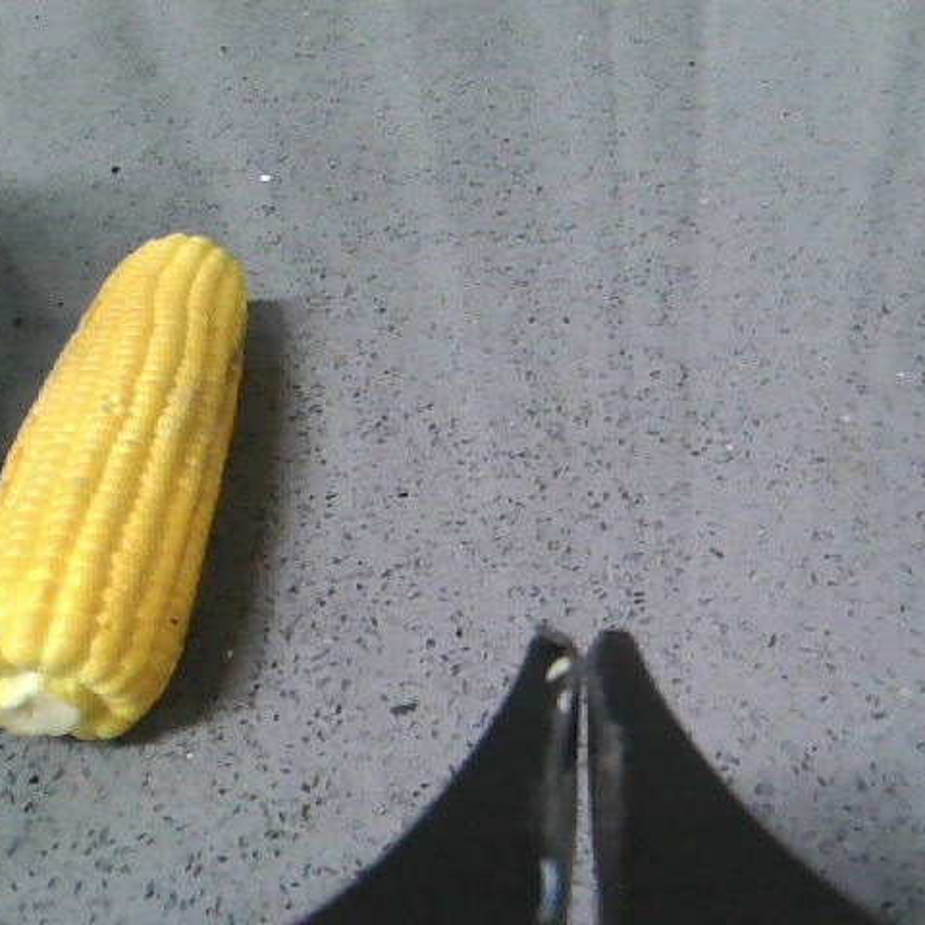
* **tool tip to the corn along axis:** 9cm
* **the corn left-right relation to gripper:** left
